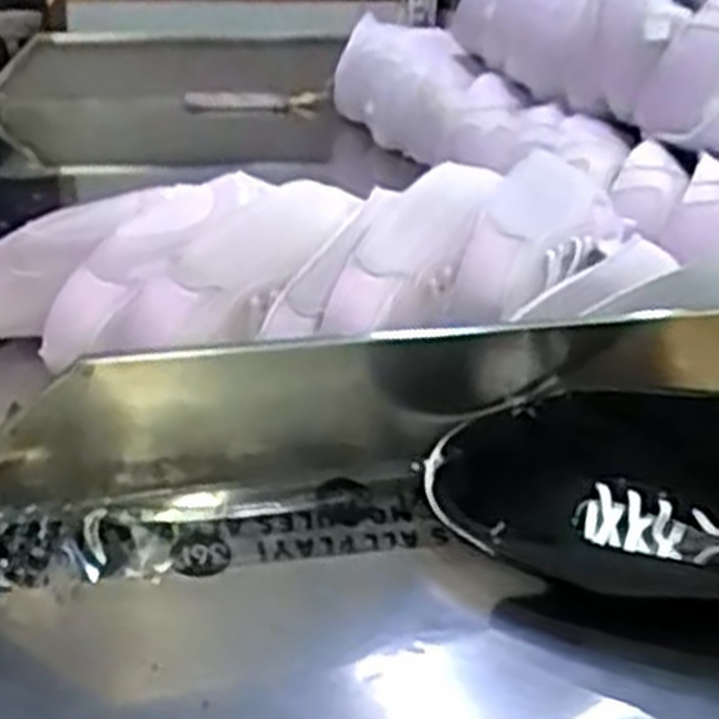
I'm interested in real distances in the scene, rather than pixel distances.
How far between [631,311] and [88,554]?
361 mm

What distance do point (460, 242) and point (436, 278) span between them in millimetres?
30

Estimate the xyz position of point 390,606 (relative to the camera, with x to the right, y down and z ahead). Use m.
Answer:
(0.016, 0.132, 0.597)

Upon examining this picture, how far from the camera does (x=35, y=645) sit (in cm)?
55.9

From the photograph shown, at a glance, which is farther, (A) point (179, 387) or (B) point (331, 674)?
(A) point (179, 387)

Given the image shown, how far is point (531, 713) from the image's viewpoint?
0.52 m

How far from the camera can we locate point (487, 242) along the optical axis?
753 mm

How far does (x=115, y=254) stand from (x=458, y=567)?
1.051 feet

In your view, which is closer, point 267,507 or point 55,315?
point 267,507

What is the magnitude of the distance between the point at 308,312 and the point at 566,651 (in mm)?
282

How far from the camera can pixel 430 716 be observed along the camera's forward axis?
20.33 inches

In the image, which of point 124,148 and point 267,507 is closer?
point 267,507

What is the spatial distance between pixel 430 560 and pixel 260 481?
116mm

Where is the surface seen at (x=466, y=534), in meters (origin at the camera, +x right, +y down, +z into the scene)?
(0.059, 0.097, 0.624)

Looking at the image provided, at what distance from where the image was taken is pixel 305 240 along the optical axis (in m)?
0.78

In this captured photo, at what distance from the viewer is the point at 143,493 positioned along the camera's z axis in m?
0.65

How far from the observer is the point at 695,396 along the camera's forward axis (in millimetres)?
669

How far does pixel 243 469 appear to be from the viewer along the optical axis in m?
0.68

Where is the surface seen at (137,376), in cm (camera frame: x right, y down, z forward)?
(-12.3, 1.0, 61.8)

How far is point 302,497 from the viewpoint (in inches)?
26.21

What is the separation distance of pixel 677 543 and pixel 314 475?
8.51 inches

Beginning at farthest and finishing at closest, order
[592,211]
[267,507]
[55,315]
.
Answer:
[592,211] > [55,315] > [267,507]

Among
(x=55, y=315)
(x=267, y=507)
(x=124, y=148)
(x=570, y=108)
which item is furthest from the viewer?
(x=124, y=148)
